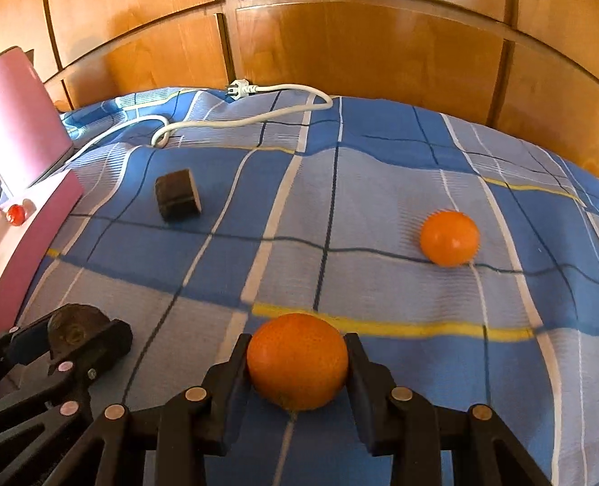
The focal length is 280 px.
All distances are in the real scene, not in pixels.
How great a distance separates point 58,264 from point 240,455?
0.200 metres

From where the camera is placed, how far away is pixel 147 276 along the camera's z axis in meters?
0.153

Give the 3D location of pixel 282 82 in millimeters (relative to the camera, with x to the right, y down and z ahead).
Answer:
(-23, -231, 349)

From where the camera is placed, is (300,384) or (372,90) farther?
(372,90)

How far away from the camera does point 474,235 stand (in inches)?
5.34

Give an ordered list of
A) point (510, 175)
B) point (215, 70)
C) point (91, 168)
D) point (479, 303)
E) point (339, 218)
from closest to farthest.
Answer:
point (479, 303), point (339, 218), point (510, 175), point (91, 168), point (215, 70)

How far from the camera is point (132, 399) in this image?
0.100 metres

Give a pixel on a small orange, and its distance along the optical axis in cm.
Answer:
[449,238], 13.7 cm

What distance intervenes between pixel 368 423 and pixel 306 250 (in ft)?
0.360

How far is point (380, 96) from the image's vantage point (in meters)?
0.340

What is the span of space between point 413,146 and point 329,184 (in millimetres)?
111

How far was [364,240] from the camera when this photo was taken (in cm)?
16.6

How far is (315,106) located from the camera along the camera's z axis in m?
0.241

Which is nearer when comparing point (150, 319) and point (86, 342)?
point (86, 342)

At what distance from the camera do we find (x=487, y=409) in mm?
59

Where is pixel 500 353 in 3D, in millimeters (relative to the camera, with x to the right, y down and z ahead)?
(105, 55, 108)

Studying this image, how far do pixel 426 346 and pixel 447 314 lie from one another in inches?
0.95

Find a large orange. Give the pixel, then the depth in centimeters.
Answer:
(298,361), 8.6 centimeters

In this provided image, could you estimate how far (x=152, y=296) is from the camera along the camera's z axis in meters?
0.143
